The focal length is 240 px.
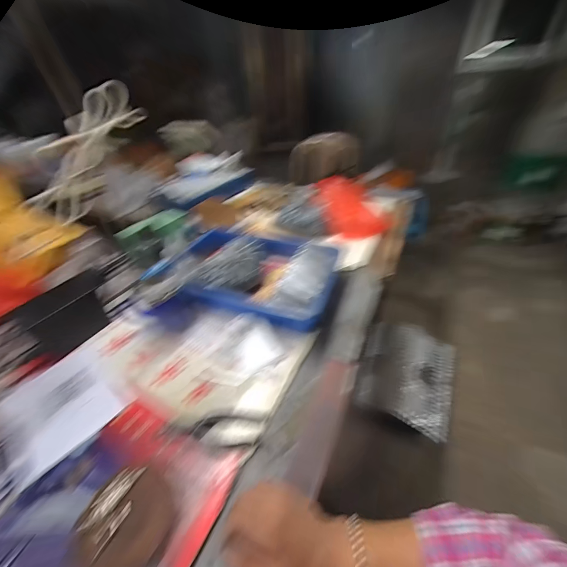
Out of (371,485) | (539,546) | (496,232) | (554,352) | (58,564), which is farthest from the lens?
(496,232)

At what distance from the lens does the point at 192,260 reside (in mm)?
660

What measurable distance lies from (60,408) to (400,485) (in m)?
1.019

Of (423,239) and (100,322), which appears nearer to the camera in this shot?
(100,322)

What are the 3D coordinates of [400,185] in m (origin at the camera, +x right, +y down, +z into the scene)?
(1.017, -0.851, 2.121)

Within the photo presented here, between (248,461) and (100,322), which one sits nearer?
(248,461)

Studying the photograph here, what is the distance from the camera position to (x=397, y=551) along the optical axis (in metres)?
0.257

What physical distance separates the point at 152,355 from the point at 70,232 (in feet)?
1.564

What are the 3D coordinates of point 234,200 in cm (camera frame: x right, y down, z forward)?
(-21.4, -36.3, 107.1)

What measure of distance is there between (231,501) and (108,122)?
0.746 meters

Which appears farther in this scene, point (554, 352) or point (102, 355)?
point (554, 352)

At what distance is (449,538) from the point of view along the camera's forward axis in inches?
9.87

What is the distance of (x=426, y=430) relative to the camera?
877mm

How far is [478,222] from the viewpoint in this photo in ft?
6.416

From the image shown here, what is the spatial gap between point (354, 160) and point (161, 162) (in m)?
1.130

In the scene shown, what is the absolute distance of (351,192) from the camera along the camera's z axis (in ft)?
2.592

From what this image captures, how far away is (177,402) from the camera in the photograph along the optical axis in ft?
1.410

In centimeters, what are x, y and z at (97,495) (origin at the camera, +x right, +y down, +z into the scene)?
(-24.7, 28.2, 32.5)

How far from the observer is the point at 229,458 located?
361 millimetres

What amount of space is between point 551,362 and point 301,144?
2.067 meters

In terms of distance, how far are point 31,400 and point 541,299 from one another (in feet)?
8.020

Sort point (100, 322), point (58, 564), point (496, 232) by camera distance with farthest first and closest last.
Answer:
point (496, 232) → point (100, 322) → point (58, 564)

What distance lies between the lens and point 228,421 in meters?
0.403
